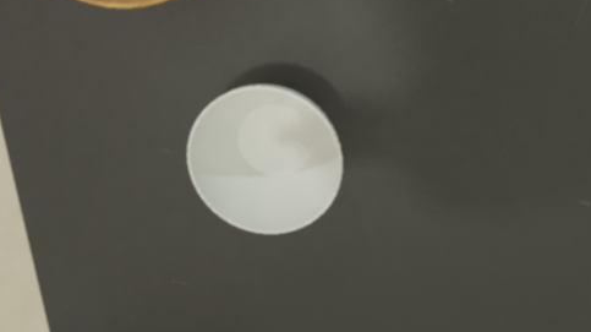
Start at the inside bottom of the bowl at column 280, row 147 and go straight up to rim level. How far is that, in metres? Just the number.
0.040
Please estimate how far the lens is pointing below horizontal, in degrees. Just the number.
66
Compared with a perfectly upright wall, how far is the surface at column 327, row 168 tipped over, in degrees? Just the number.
28
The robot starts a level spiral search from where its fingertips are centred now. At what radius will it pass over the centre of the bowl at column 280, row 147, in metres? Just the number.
0.038
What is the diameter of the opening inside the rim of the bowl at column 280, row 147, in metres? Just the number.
0.084
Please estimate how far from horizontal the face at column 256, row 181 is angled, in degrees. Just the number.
50
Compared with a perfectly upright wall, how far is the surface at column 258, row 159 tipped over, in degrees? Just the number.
90
